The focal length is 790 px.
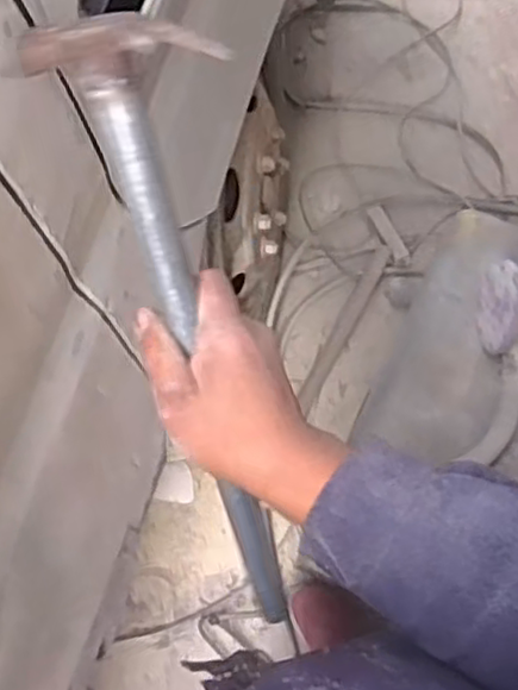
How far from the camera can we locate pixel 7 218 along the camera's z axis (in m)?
0.483

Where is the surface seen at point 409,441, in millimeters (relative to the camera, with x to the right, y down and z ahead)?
(233, 150, 1228)

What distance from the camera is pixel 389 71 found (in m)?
1.826

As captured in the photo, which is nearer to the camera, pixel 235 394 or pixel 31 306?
pixel 235 394

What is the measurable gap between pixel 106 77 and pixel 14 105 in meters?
0.078

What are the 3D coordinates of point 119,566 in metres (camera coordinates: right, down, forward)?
(-0.165, 0.263, 0.941)

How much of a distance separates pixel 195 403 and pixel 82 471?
0.271 metres

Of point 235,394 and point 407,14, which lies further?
point 407,14

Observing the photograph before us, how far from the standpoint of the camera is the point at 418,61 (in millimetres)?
1829

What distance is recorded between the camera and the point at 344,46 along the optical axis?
185.0 cm

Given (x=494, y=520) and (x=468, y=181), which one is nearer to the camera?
(x=494, y=520)

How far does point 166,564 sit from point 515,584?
118.0 centimetres

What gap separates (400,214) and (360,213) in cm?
8.7

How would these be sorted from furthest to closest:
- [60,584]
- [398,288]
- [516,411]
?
1. [398,288]
2. [516,411]
3. [60,584]

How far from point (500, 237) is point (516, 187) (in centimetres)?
48.6

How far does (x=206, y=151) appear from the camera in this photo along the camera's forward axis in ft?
2.783

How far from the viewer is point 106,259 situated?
63.9cm

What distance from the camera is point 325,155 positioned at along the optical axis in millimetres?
1794

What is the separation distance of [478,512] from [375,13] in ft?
5.460

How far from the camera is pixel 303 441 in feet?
1.584

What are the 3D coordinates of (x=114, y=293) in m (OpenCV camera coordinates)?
(-0.120, -0.043, 0.663)

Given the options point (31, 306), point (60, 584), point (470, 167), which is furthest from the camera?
point (470, 167)

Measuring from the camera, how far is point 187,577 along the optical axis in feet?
5.012
